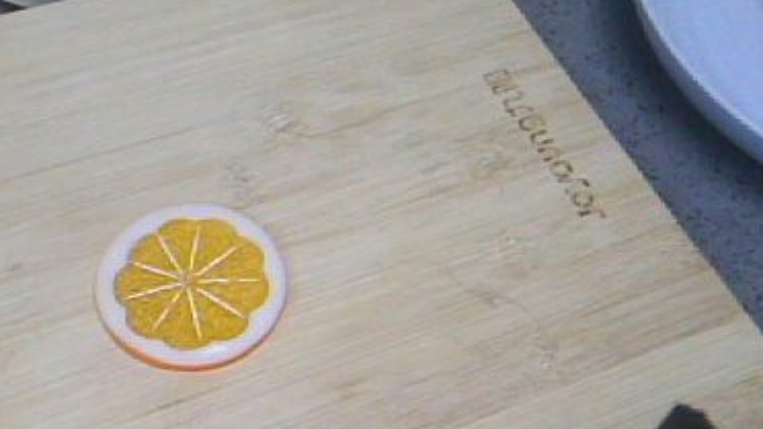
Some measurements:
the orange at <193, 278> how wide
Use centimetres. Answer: Just about 5.6 centimetres.
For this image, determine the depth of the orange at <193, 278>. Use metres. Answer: Looks like 0.304 metres.
